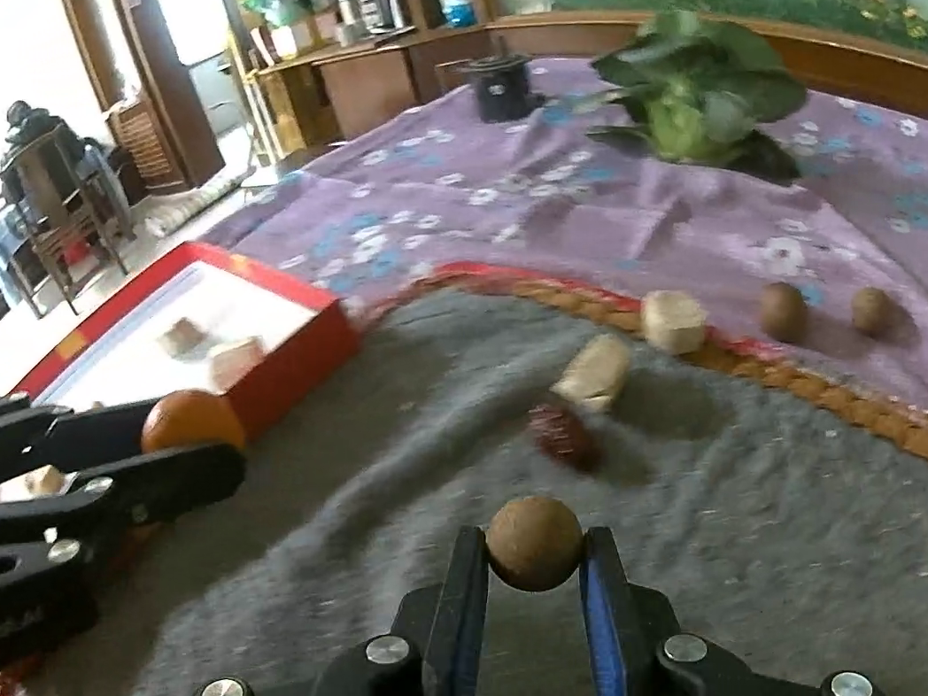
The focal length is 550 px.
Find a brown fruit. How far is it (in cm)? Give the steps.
Pixel: (534, 553)
Endpoints: (487, 550), (584, 537)
Apparent size = sqrt((584 - 487)^2 + (550 - 537)^2) = 98 px
Actual size ≈ 2.1 cm
Distance from the camera = focal length * actual size / apparent size = 550 * 2.1 / 98 = 11.8 cm
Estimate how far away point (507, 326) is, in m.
0.256
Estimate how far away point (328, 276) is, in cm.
33.7
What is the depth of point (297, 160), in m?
1.471
